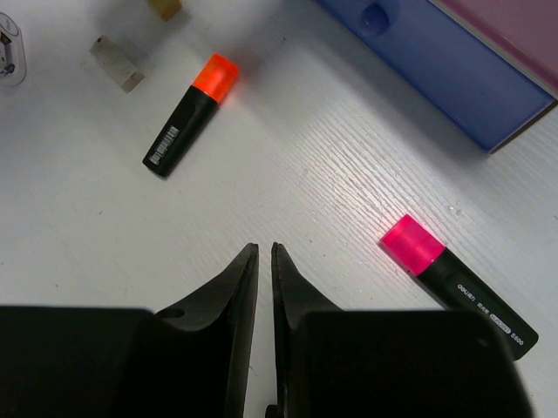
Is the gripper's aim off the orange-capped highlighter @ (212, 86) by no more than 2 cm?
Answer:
no
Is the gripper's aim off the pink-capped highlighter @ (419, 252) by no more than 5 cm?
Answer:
no
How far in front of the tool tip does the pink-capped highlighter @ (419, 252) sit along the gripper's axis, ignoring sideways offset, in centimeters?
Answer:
3.5 cm
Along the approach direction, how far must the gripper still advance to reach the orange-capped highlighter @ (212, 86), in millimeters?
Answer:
161 mm
